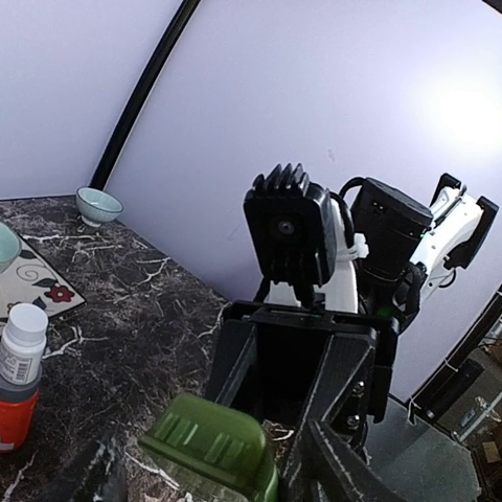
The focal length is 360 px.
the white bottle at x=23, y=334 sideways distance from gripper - Left 5 inches
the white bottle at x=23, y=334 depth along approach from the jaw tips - 4 inches
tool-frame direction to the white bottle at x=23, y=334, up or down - Down
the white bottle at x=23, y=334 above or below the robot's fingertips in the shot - Above
